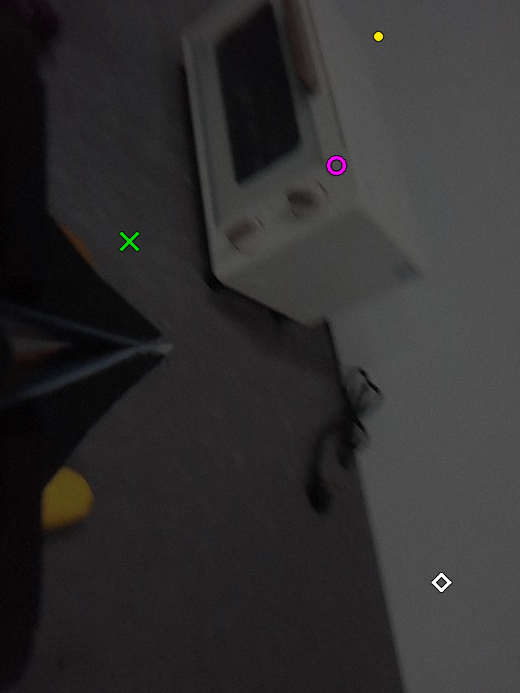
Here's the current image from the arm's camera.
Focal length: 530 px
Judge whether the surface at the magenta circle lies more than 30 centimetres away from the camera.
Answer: yes
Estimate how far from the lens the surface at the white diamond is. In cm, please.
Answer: 69.3 centimetres
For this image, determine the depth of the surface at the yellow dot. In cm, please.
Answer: 91.1 centimetres
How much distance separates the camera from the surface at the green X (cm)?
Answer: 51.1 centimetres
